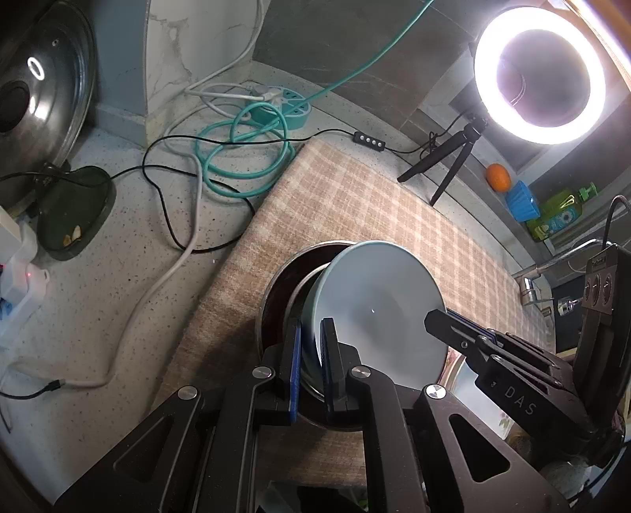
Okay, the spot at [330, 139] versus the spot at [406, 338]: which one's closer to the camera? Reply in plain English. Answer: In this photo, of the spot at [330, 139] and the spot at [406, 338], the one closer to the camera is the spot at [406, 338].
please estimate depth for the spot at [273, 190]
[m] Reply in plain English. Answer: Seen from the camera, the spot at [273, 190] lies at a depth of 0.262 meters.
Tell me the distance from the camera to the spot at [122, 182]. [m] Reply in plain English. Answer: In camera coordinates, the spot at [122, 182] has a depth of 0.234 meters.
Distance from the spot at [460, 186] to the spot at [273, 190]? [m] Reply in plain English. Answer: Straight-line distance, the spot at [273, 190] to the spot at [460, 186]: 0.451 meters.
I need to know which is nearer the camera, the spot at [407, 280] or the spot at [460, 186]. Reply in plain English. Answer: Of the spot at [460, 186] and the spot at [407, 280], the one nearer the lens is the spot at [407, 280].
How far does the spot at [406, 338] sit from the spot at [330, 139]? [m] Reply in plain English. Answer: The estimated distance from the spot at [406, 338] to the spot at [330, 139] is 0.376 meters.
Let me check the distance from the spot at [103, 266] to the spot at [407, 280]. [m] Reply in plain English. Answer: The real-world distance between the spot at [103, 266] and the spot at [407, 280] is approximately 0.298 meters.
